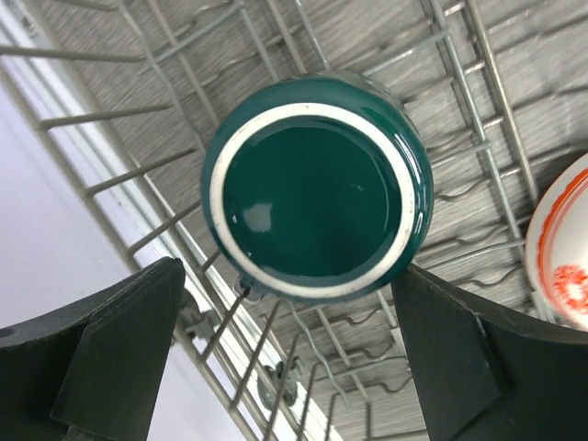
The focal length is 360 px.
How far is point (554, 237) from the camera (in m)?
0.17
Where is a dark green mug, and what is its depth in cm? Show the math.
Position in the image: (317, 178)
Opposite edges: (208, 226), (425, 153)
Size in the image = sqrt((425 - 208)^2 + (226 - 153)^2) = 229 px
Real size: about 8.0 cm
Depth = focal length * real size / size in the image = 360 * 8.0 / 229 = 12.6 cm
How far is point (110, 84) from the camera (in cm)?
22.0
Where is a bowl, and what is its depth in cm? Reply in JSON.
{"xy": [556, 243], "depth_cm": 17.2}
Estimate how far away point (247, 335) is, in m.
0.25
